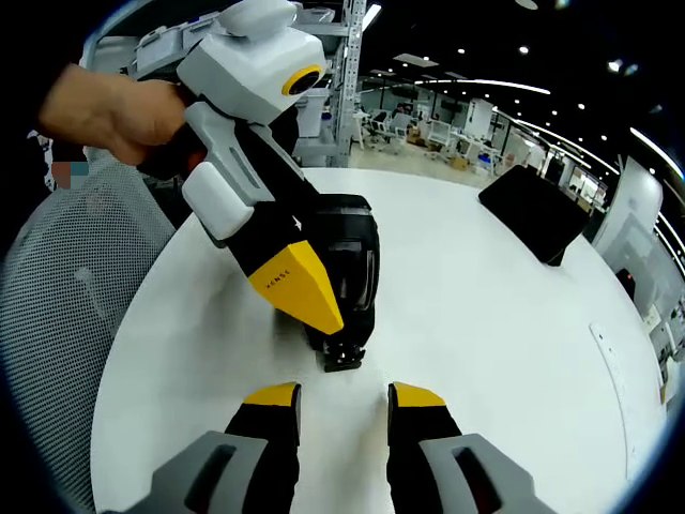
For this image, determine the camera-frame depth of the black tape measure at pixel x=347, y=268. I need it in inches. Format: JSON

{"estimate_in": 4.6}

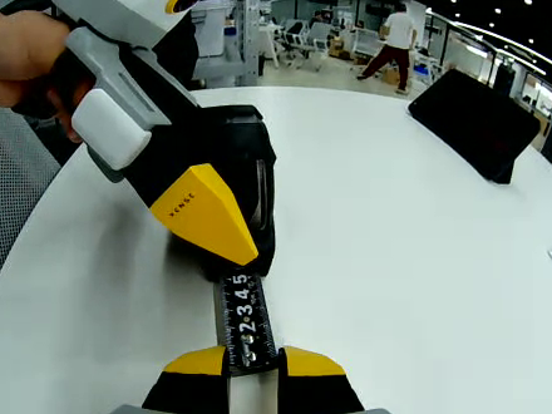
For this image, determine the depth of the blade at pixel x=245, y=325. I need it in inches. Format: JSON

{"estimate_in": 4.6}

